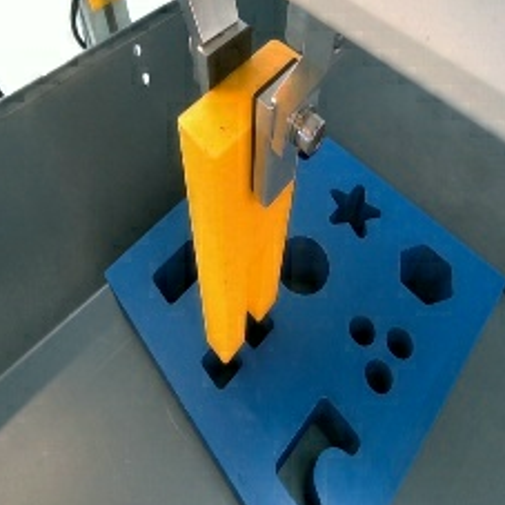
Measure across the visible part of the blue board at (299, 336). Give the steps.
Real span ≈ 22.7 cm
Edges: (202, 434), (422, 214)
Span in pixels = sqrt((422 - 202)^2 + (434 - 214)^2) = 311 px
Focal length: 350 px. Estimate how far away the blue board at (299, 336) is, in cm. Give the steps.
Distance = focal length * real span / span in pixels = 350 * 22.7 / 311 = 25.5 cm
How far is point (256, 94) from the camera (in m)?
0.13
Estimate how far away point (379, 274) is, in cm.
27.6
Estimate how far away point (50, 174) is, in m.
0.28
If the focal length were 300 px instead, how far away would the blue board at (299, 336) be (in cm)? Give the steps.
Distance = focal length * real span / span in pixels = 300 * 22.7 / 311 = 21.9 cm
